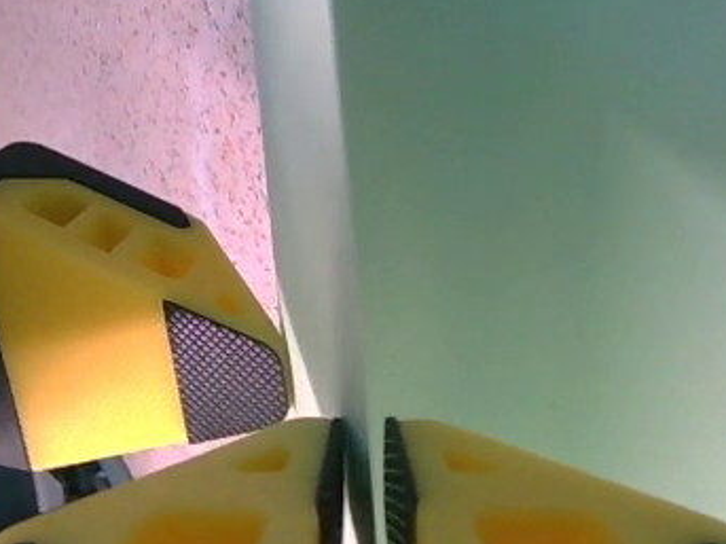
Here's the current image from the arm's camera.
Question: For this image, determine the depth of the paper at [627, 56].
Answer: 12.2 centimetres.

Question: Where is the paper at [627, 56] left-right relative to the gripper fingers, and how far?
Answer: Right 3.9 centimetres.

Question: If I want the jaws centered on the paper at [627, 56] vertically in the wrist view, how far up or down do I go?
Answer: Up 3.1 centimetres.

